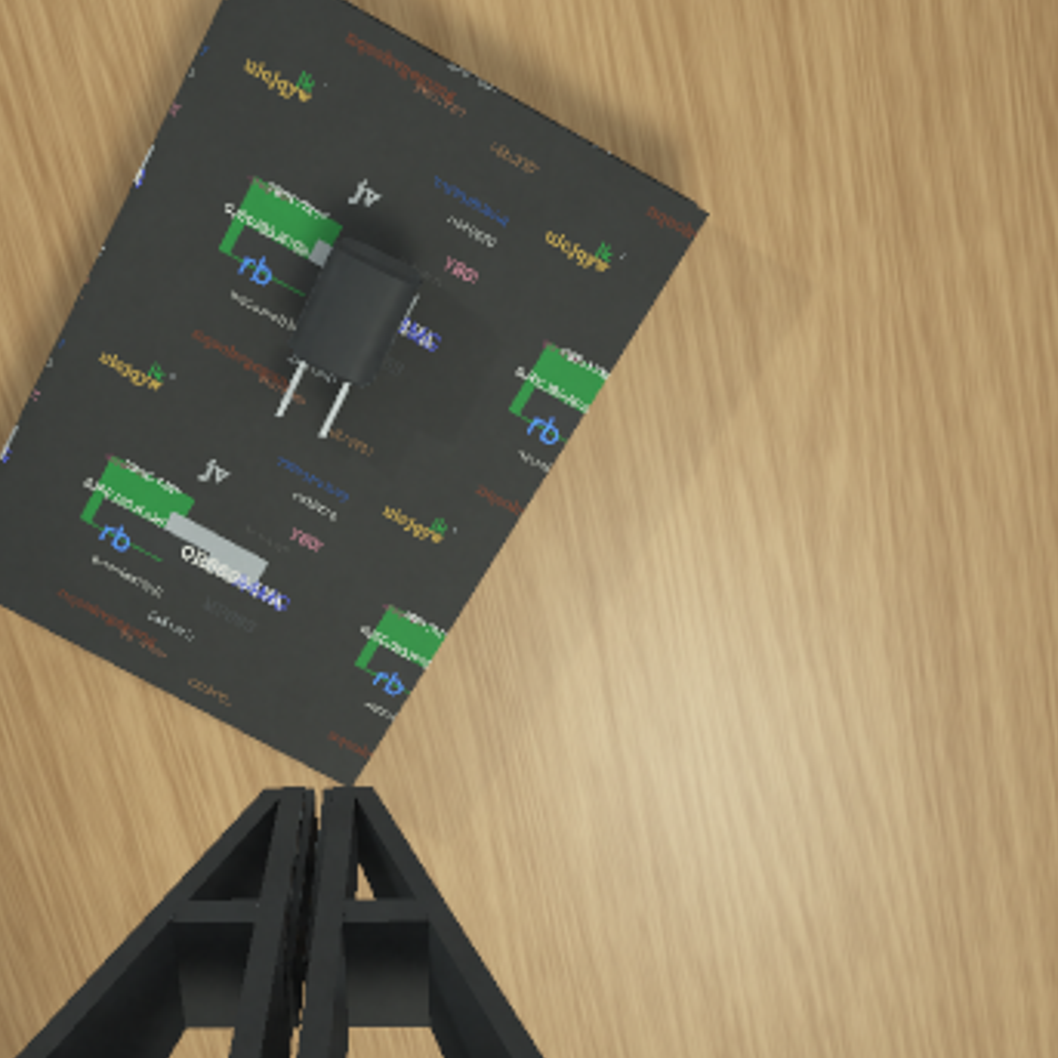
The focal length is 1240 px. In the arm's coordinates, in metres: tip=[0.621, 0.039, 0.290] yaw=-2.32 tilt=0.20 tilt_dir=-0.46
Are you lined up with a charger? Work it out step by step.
Charger: at (353, 316)
Where the gripper would land: (456, 275)
Gap right in the picture ≈ -0.026 m
Gap up in the picture ≈ -0.008 m
Picture right, in the arm's axes = (cos(yaw), sin(yaw)) = (cos(-2.32), sin(-2.32)) = (-0.681, -0.732)
Picture up, in the arm's axes = (-sin(yaw), cos(yaw)) = (0.732, -0.681)
Move = gap right * picture right + gap up * picture up = -0.026 * (-0.681, -0.732) + (-0.008) * (0.732, -0.681) = (0.012, 0.024) m
Goal = tip + move = (0.621, 0.039) + (0.012, 0.024) = (0.633, 0.063) m
Distance to move = sqrt(0.012^2 + 0.024^2) = 0.027 m
Lined up (within 0.02 m)? 0.027 >= 0.02, so no
